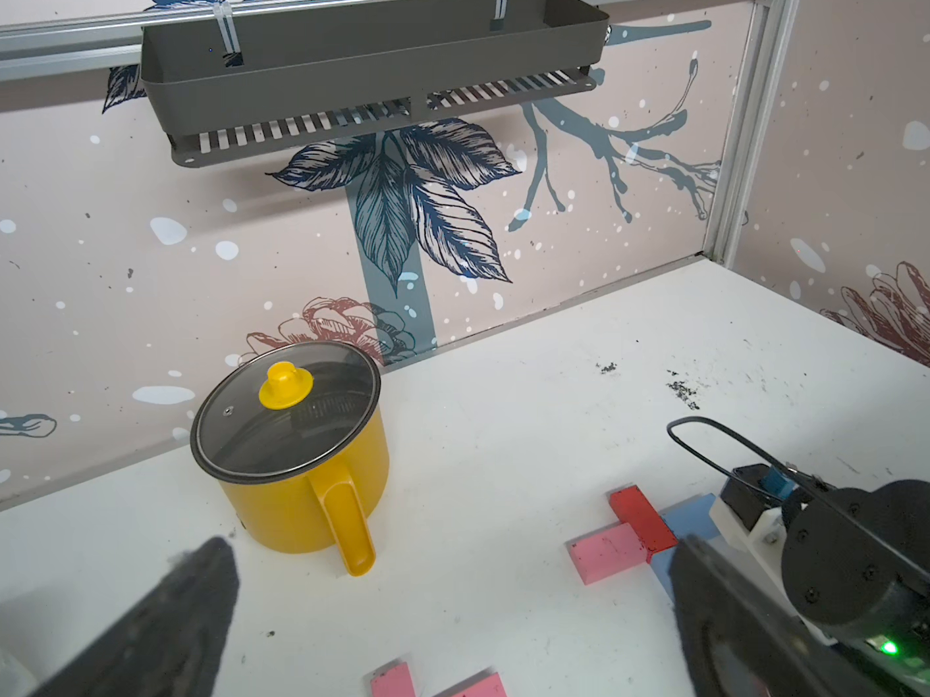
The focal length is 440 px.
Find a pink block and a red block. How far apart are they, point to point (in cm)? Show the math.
Pink block: at (608, 552), depth ≈ 38.8 cm
Red block: at (634, 511), depth ≈ 41.5 cm
Difference across the image ≈ 4.1 cm
Depth difference = 41.5 - 38.8 = 2.7 cm
Distance = √(difference across the image² + depth difference²) = √(4.1² + 2.7²) = 4.9 cm
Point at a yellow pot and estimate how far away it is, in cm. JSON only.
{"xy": [288, 437], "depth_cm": 37.8}
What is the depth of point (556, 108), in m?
0.618
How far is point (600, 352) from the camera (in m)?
0.623
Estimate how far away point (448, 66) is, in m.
0.373
